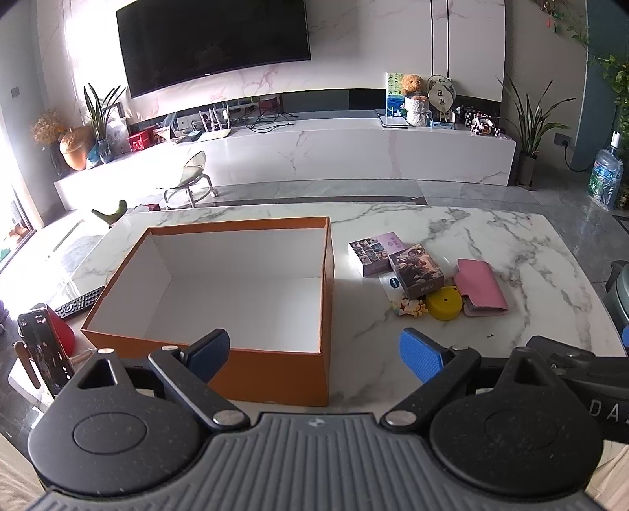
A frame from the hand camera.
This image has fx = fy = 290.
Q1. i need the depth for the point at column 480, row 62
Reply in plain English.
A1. Around 1.23 m.

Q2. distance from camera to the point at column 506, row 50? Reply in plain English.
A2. Depth: 1.13 m.

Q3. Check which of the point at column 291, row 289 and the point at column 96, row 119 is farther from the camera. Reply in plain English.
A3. The more distant is the point at column 96, row 119.

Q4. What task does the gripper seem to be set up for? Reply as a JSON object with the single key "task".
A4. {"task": "putting the small items on the table into the open box"}

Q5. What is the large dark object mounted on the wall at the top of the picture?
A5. It is a flat-screen television.

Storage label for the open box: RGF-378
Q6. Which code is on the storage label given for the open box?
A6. RGF-378

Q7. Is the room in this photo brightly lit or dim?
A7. The room is brightly lit.

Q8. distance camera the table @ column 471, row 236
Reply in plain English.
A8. Roughly 0.52 m from the viewpoint.

